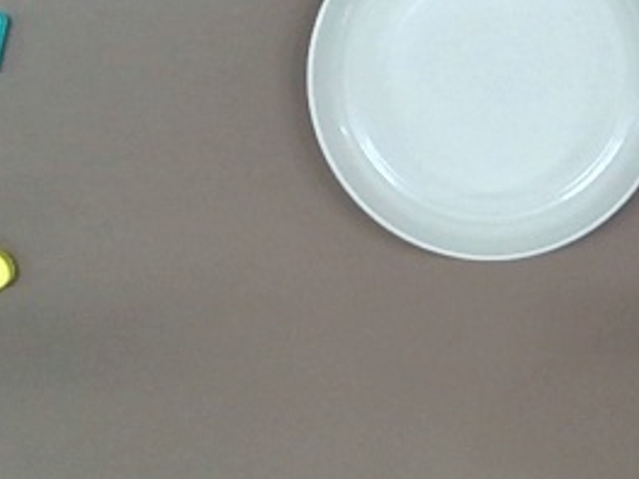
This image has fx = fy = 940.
From where this photo was taken, how far away is the beige plate seen at column 494, row 79, in cm? 51.7 cm
What's the range from the camera to point column 251, row 15, in cm? 53.4 cm
how far away is point column 217, row 144 from the camera in this shot
Answer in cm. 55.9 cm
camera to point column 419, row 378 distance pls
Answer in cm. 58.2 cm
Estimate the distance from the camera to point column 290, row 300. Answer in cm. 58.0 cm
At what distance from the camera does point column 601, row 448 appear, in cm? 57.6 cm
